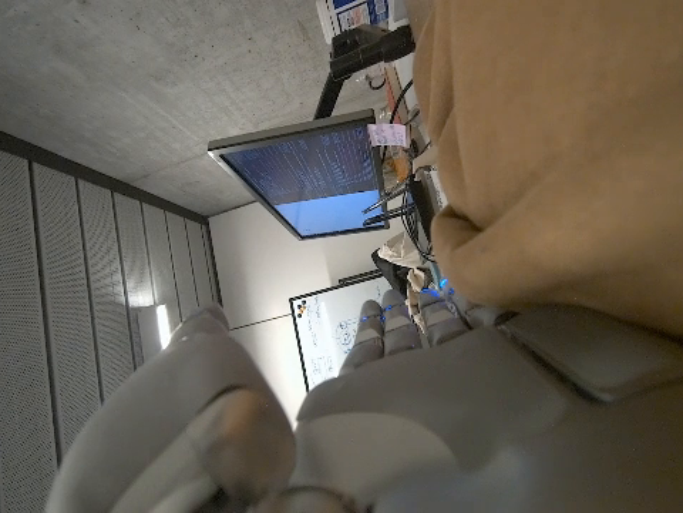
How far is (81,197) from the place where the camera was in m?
1.583

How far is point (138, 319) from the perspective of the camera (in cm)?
171.0

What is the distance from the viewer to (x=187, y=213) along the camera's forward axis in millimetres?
2389

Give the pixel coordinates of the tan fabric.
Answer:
[608,157]

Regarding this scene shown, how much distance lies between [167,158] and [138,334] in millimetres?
896

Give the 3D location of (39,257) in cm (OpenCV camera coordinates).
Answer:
(-127.6, 0.5, 131.8)

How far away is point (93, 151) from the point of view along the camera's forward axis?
1.559 meters

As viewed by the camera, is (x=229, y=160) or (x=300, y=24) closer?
(x=229, y=160)

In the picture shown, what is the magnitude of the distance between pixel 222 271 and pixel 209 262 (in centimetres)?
11.5

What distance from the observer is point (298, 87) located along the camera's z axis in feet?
4.962

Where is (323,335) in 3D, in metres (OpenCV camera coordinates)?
(-0.118, 0.479, 2.046)

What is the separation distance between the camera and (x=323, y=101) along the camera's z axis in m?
0.897

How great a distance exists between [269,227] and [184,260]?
67.0 centimetres

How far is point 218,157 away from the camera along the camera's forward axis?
0.726 meters

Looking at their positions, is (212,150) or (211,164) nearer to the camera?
(212,150)

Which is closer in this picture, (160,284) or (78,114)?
(78,114)

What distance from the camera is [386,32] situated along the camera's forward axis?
67.9cm

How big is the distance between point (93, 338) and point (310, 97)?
1484 millimetres
